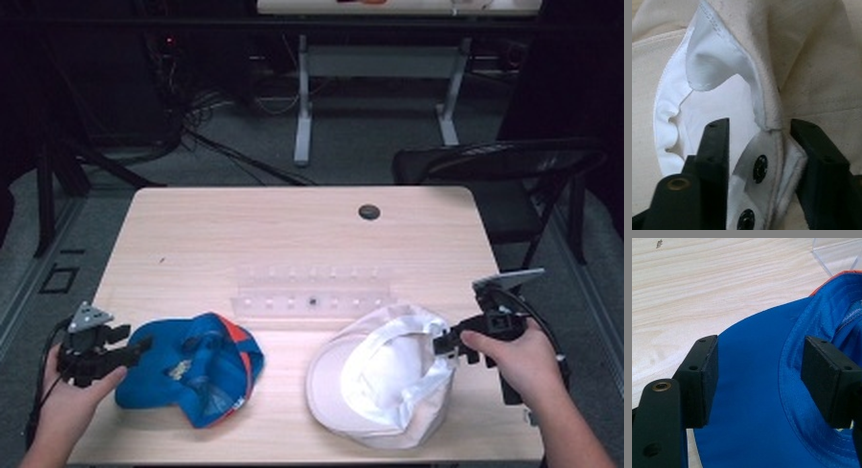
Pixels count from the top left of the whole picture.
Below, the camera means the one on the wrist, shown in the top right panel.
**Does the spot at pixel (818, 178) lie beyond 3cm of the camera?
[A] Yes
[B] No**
[A] Yes

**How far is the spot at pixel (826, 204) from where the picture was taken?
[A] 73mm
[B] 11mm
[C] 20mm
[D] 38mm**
[A] 73mm

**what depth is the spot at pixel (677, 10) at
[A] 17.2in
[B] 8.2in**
[B] 8.2in

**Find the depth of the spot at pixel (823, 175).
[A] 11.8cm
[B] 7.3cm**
[B] 7.3cm

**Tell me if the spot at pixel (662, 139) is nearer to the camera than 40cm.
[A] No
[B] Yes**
[B] Yes

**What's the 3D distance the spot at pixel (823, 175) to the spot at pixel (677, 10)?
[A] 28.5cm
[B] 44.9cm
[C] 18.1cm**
[C] 18.1cm

